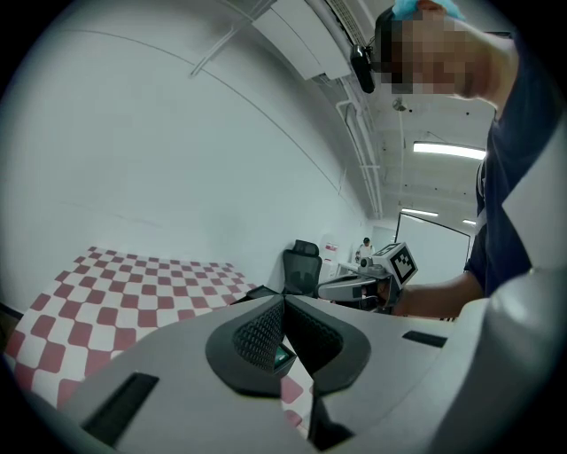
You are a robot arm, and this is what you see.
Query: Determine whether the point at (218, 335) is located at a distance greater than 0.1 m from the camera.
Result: no
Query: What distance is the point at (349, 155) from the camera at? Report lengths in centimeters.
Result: about 238.0 cm
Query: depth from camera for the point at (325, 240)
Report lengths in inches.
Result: about 85.5 in
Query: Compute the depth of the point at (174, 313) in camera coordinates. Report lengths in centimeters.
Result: about 34.4 cm
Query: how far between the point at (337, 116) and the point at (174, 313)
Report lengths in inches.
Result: about 118.5 in
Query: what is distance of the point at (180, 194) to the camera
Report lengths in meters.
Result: about 0.716 m
